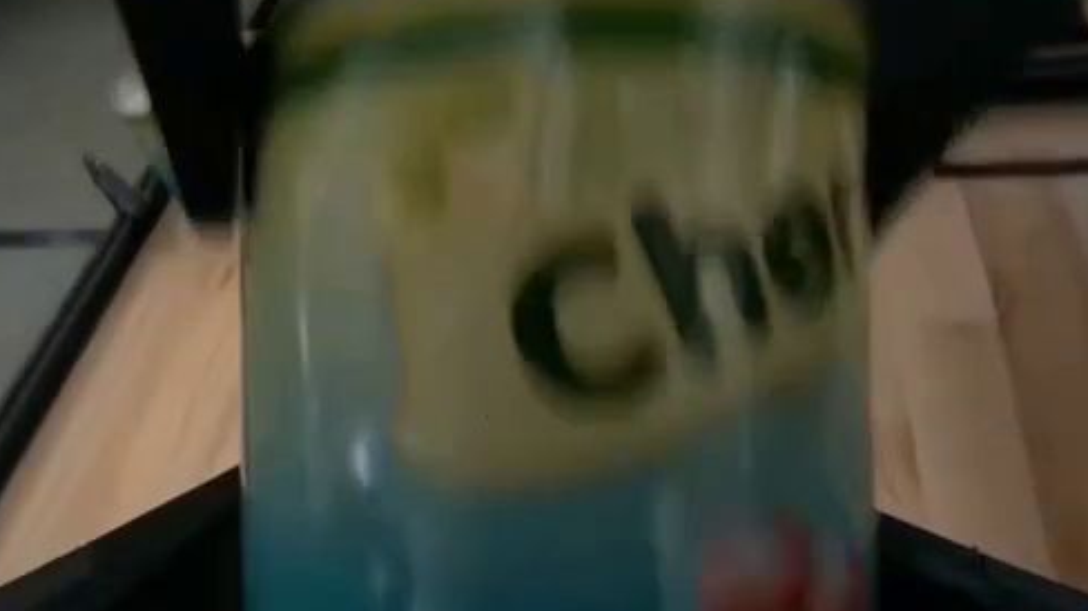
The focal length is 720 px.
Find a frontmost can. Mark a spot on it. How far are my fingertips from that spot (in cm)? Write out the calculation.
Where the fingertips would meet: pixel (525, 504), depth ≈ 11.0 cm
Frontmost can: pixel (558, 527), depth ≈ 5.5 cm
Forward = object depth - fingertip depth = 5.5 - 11.0 = -5.5 cm
Right of the fingertips ≈ -0.2 cm
Down from the fingertips ≈ -0.8 cm
Distance = √(forward² + right² + down²) = √((-5.5)² + (-0.2)² + (-0.8)²) = 5.6 cm
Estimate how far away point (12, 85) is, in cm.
260.9
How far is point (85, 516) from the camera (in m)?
0.40
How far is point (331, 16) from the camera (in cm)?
5.9
